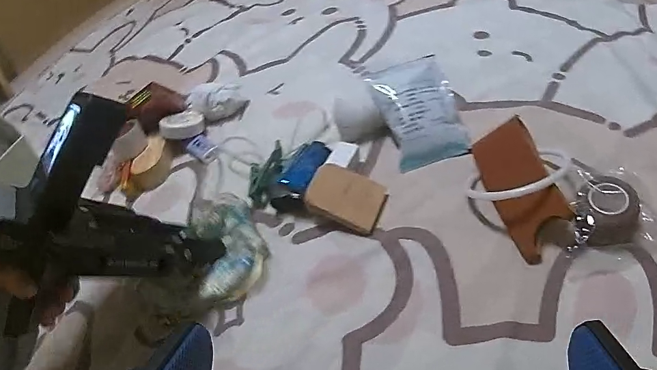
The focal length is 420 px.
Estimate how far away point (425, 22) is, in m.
0.52
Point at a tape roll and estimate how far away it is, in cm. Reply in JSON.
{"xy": [611, 208], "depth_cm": 25.5}
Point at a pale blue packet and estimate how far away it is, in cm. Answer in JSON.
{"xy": [420, 115], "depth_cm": 35.0}
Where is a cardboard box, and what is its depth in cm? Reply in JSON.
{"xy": [347, 197], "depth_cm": 31.5}
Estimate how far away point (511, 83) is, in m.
0.41
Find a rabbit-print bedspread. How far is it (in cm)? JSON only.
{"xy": [457, 348], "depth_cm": 23.6}
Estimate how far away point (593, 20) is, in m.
0.47
